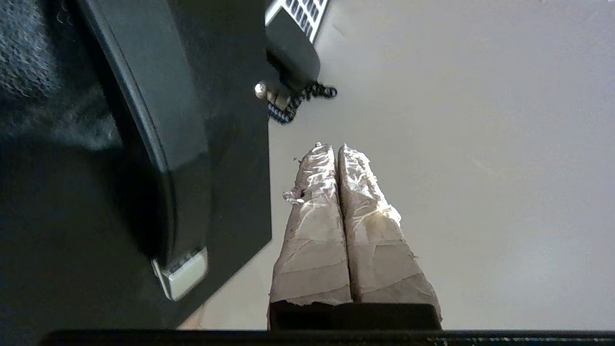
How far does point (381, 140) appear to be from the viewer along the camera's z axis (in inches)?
13.28

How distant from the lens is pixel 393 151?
0.33 m

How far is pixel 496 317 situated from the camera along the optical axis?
0.970 ft

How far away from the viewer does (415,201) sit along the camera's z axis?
32.2cm
